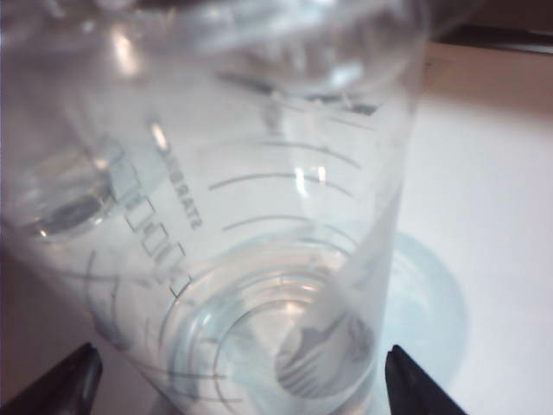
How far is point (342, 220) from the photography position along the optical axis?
222 millimetres

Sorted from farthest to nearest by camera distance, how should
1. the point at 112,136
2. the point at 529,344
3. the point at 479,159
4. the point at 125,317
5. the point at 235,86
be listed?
the point at 235,86 > the point at 112,136 > the point at 479,159 > the point at 125,317 > the point at 529,344

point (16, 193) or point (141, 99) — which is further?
point (141, 99)

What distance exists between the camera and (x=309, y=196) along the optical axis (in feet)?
0.791

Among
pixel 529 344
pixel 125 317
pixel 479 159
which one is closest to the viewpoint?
pixel 529 344

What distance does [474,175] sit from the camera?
8.79 inches

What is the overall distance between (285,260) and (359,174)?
0.081m

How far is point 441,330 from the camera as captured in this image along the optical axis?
0.158m

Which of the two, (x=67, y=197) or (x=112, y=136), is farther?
(x=112, y=136)

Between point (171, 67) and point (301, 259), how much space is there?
0.696ft

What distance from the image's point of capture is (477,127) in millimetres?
258

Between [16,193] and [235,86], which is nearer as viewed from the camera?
[16,193]

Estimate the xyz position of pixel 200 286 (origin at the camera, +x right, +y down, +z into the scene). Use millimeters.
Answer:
(-41, 41, 199)

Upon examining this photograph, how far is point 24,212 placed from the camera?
246 millimetres

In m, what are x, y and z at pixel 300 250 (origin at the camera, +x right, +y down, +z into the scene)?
(0.010, 0.023, 0.208)

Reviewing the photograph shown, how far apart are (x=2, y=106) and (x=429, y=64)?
0.339 m

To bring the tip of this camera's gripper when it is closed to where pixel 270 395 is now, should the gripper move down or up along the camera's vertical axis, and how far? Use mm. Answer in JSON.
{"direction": "down", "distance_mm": 35}

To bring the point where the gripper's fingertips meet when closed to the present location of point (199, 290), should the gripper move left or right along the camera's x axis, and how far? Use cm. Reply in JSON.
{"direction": "left", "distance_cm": 3.2}

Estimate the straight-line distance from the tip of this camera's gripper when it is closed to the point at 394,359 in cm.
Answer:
3.6

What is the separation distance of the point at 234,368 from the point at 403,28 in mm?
333

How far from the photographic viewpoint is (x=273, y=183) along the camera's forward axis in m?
0.256

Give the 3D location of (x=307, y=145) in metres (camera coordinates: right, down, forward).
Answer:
(0.019, -0.044, 0.283)

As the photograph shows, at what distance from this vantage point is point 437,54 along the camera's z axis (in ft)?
1.147

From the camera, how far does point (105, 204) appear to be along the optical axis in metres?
0.251

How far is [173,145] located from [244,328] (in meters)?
0.161

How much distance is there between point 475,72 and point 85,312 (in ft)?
1.051

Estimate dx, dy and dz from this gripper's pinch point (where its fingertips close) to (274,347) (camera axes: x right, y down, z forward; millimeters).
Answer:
(6, 23, 71)
